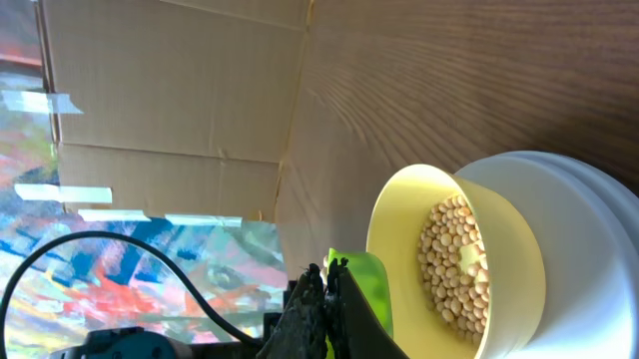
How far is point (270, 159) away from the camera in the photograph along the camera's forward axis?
0.970 m

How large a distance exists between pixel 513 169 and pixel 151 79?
2.784 ft

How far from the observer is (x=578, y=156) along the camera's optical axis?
0.183 meters

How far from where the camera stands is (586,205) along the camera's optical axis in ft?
0.472

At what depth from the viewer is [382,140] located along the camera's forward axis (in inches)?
15.91

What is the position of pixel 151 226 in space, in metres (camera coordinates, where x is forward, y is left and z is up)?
(0.993, 0.509, -0.152)

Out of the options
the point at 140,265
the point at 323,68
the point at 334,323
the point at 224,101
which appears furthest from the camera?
the point at 140,265

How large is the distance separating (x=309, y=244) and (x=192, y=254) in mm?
584

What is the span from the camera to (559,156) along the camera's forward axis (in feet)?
0.563

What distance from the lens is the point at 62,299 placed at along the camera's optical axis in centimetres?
104.2

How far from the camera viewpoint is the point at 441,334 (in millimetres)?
204

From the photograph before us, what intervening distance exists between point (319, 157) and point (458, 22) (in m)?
0.391

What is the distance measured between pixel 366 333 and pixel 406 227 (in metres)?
0.188

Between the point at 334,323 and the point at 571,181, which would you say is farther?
the point at 571,181

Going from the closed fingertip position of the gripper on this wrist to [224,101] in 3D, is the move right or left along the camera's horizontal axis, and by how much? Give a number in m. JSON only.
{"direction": "left", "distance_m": 0.247}

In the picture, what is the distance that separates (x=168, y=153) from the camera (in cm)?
89.8

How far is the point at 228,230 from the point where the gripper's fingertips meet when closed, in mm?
1016

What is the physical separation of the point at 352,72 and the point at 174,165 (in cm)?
62.6

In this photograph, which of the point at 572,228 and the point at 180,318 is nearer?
the point at 572,228

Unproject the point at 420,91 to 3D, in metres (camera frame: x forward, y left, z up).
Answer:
(0.335, -0.108, 0.090)

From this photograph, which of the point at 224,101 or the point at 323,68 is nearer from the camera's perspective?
the point at 323,68

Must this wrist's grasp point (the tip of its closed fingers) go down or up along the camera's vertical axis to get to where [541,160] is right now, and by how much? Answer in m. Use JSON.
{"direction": "up", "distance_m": 0.044}

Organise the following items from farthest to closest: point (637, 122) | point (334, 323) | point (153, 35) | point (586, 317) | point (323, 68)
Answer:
point (153, 35) > point (323, 68) > point (637, 122) > point (586, 317) > point (334, 323)

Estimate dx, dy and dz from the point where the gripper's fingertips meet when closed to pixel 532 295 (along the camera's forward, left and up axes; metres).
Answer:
(0.053, -0.100, -0.020)

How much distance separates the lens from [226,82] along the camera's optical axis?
84.4 centimetres

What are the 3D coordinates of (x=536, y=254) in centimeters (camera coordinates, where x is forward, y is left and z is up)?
(15.5, -10.6, -3.7)

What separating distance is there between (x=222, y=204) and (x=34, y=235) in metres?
0.532
